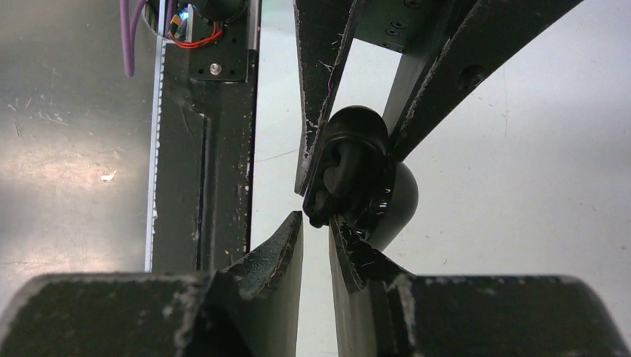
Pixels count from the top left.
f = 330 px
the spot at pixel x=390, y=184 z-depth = 111 mm.
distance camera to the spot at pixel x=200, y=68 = 406 mm.
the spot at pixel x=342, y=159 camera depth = 117 mm.
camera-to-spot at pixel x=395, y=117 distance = 123 mm.
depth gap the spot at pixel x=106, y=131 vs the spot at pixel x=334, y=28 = 319 mm.
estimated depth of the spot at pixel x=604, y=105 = 389 mm.
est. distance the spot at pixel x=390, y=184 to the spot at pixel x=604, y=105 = 438 mm.
